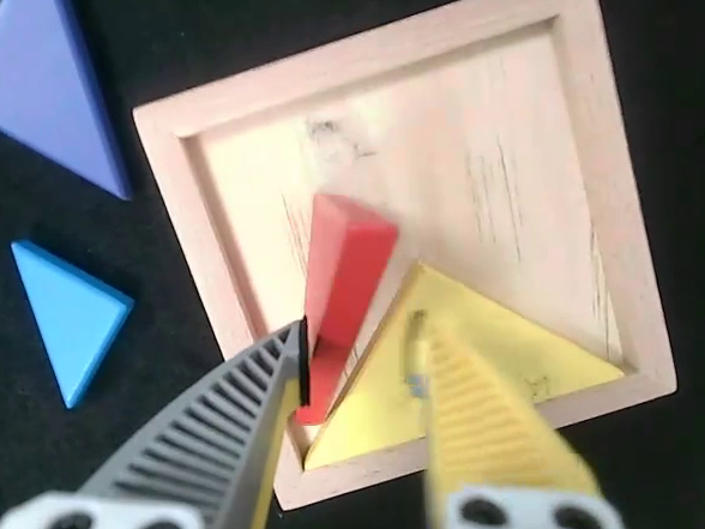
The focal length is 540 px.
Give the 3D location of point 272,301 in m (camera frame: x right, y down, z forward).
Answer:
(-0.022, 0.010, 0.152)

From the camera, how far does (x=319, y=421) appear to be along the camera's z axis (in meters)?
0.16

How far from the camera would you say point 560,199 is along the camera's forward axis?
0.508 ft

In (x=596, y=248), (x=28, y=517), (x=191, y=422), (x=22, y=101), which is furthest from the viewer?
(x=596, y=248)

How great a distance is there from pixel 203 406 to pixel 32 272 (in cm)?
7.8

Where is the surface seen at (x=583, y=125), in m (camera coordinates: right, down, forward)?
(0.063, -0.038, 0.150)

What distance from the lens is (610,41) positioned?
0.489 ft

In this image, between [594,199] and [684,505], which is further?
[684,505]

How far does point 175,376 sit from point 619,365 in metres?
0.13

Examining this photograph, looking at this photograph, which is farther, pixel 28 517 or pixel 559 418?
pixel 559 418

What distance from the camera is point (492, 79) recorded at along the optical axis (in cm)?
14.7

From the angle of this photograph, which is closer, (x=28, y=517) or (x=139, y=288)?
(x=28, y=517)

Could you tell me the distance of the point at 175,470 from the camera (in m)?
0.08

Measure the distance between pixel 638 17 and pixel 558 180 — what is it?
1.88 inches

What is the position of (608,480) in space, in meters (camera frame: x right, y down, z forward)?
(0.080, 0.067, 0.174)

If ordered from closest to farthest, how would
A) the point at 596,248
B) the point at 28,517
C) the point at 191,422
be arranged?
the point at 28,517 < the point at 191,422 < the point at 596,248

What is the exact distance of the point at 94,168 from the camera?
0.14m

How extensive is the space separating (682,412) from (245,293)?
0.451 ft

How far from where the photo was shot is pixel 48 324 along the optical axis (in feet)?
0.48

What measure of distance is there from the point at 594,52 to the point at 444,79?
0.128 feet

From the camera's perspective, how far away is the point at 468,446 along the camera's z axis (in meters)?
0.09

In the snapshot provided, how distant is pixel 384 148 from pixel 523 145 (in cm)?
3.8

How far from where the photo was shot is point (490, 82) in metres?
0.15
